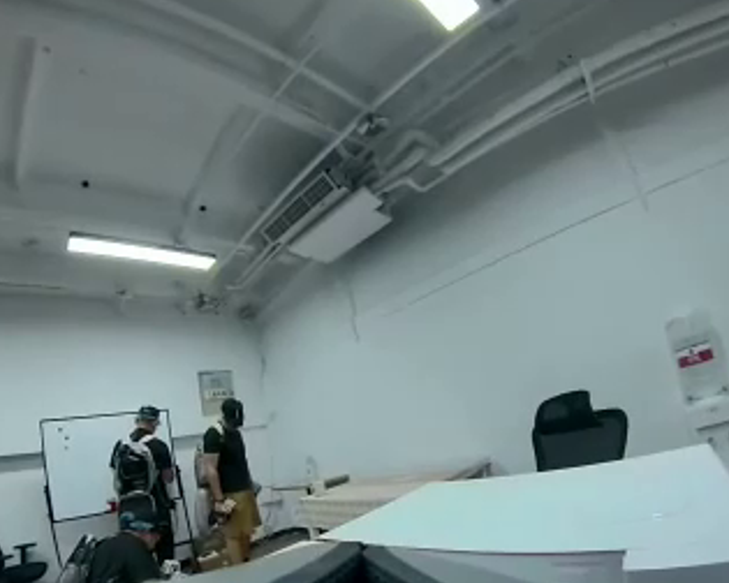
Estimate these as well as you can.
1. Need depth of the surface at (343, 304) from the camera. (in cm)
Roughly 367.7 cm.
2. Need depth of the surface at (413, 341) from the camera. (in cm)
Roughly 298.8 cm.
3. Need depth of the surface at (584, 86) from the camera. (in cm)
Roughly 189.5 cm.
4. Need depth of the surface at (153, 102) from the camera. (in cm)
Roughly 220.9 cm.
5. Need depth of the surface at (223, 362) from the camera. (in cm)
Roughly 421.4 cm.
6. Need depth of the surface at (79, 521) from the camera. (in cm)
Roughly 219.6 cm.
